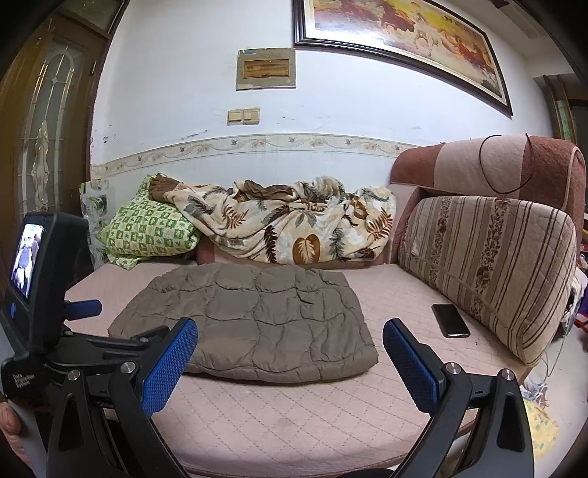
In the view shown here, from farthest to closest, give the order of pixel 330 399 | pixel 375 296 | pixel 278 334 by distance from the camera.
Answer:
pixel 375 296, pixel 278 334, pixel 330 399

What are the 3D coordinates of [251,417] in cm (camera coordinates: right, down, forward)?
(-6.0, 25.6, 28.0)

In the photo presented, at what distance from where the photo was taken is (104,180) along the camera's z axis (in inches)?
37.74

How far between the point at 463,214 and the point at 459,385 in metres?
0.701

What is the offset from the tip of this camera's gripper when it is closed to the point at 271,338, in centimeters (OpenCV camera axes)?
(-3.4, 11.2, 24.6)

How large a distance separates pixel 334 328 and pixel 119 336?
0.429 metres

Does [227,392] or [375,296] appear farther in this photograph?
[375,296]

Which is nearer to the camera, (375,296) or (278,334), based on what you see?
(278,334)

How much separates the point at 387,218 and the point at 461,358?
673mm

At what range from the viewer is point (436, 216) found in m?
0.699

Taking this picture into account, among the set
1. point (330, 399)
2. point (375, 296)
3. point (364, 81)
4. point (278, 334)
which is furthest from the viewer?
point (364, 81)

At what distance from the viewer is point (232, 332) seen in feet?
1.225

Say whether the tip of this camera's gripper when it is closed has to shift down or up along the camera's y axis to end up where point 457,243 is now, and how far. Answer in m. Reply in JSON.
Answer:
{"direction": "up", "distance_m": 0.066}

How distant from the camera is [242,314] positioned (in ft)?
1.360

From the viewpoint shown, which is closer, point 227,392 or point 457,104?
point 227,392

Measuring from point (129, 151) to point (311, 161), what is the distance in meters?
1.113

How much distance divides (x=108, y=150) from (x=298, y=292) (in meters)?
1.516

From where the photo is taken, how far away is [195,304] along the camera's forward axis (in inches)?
16.83

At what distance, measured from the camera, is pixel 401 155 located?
1.043 m

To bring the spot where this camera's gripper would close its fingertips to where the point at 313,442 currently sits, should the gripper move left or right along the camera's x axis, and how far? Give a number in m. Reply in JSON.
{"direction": "right", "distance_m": 0.033}

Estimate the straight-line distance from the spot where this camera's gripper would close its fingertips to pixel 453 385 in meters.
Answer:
0.095

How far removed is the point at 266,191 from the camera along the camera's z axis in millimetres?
981

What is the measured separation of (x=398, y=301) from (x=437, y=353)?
9.98 inches

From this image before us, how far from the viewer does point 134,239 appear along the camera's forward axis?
79.7 centimetres

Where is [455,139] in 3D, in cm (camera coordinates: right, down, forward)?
(111.4, -76.9, 107.0)

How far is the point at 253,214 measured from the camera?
93.4 cm

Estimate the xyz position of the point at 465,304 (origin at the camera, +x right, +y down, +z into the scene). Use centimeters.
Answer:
(50.5, 14.6, 49.3)
